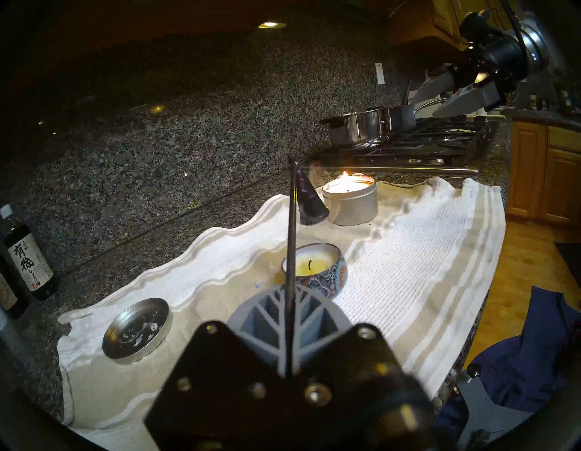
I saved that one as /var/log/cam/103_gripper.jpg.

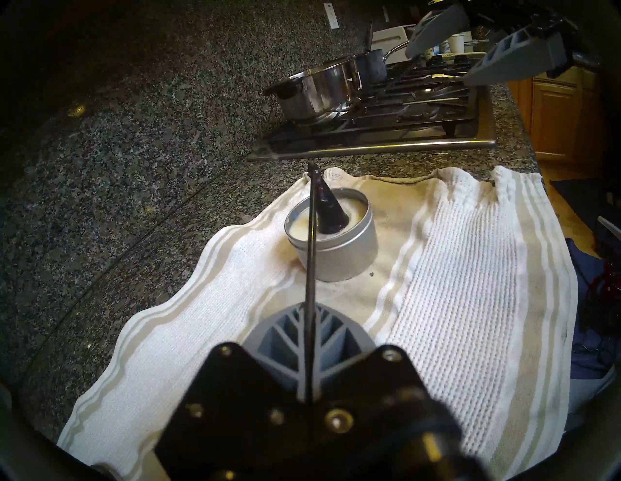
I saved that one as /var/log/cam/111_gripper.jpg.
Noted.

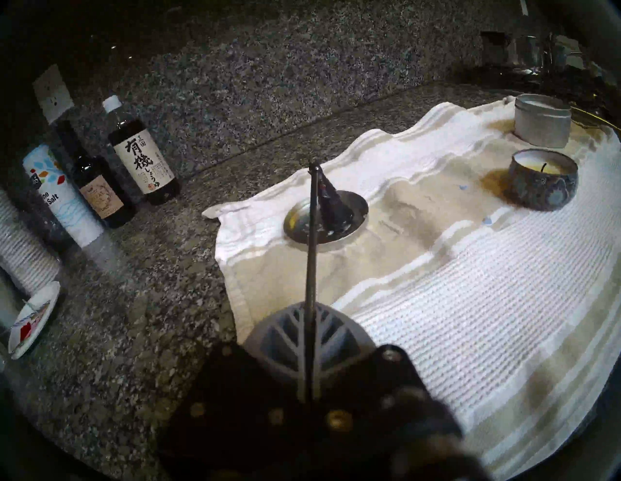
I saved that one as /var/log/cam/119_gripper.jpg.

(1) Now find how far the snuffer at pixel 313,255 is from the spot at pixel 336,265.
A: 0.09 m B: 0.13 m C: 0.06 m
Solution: C
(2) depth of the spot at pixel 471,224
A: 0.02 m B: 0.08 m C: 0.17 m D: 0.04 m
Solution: C
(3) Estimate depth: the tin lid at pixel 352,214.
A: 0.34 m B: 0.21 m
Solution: B
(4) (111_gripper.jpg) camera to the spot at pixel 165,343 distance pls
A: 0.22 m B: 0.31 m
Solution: A
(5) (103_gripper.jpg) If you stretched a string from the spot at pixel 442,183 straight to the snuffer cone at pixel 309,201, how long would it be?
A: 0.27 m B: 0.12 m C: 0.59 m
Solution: A
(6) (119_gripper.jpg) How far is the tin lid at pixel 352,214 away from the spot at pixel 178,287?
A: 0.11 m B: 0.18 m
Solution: B
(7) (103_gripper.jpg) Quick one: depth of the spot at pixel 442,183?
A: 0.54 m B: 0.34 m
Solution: B
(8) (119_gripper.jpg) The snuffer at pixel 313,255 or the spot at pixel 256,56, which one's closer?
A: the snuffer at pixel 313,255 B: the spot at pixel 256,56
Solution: A
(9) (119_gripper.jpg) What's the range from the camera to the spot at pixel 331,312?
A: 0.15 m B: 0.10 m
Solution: B
